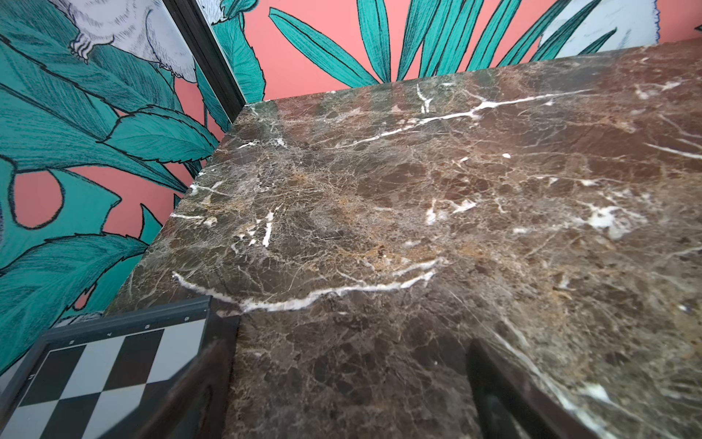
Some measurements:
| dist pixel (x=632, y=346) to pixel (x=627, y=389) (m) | 0.022 |
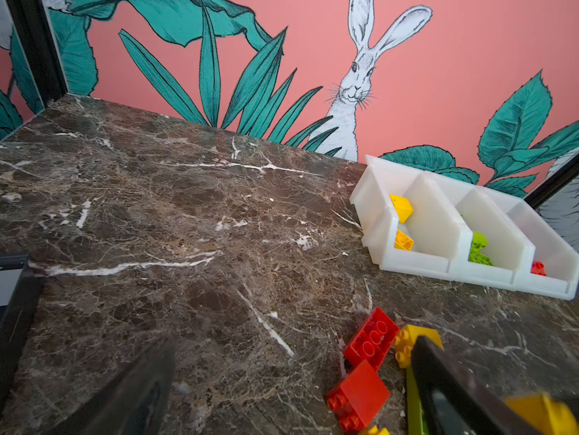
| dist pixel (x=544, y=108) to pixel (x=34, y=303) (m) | 0.927 |
